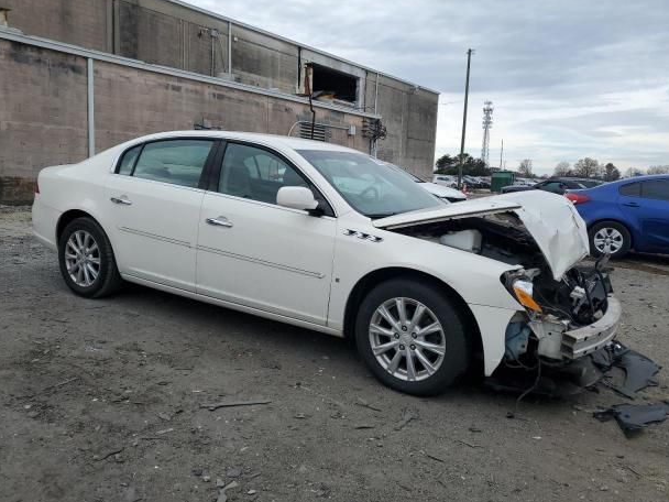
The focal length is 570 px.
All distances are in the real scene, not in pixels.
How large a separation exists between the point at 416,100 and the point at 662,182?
113ft

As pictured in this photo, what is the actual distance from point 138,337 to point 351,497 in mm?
2428

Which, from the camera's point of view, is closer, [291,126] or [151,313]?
[151,313]

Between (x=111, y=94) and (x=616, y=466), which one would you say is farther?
(x=111, y=94)

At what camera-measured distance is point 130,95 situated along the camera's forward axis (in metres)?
14.5

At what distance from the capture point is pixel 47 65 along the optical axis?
1268 centimetres

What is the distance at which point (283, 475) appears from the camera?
268cm

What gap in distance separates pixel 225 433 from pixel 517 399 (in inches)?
70.9

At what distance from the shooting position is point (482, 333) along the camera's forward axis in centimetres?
334

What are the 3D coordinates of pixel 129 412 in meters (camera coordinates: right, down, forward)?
(-1.14, 0.90, 3.17)

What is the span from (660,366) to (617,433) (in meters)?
1.40

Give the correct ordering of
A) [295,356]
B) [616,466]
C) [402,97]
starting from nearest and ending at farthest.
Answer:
[616,466]
[295,356]
[402,97]

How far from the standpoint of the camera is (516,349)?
333cm

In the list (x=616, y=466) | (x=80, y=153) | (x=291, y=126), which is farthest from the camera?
(x=291, y=126)

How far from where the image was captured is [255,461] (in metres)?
2.77

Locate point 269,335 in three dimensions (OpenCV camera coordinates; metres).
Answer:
(-0.53, 0.68, 4.58)

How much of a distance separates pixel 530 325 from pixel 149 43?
23654 mm

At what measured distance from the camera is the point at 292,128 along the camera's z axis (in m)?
20.3

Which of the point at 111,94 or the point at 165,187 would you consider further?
the point at 111,94

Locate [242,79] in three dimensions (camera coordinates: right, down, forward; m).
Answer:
(-4.39, -8.18, 27.35)

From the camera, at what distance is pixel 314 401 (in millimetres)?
3480

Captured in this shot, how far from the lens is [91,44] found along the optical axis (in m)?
21.5

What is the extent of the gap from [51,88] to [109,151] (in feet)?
30.2
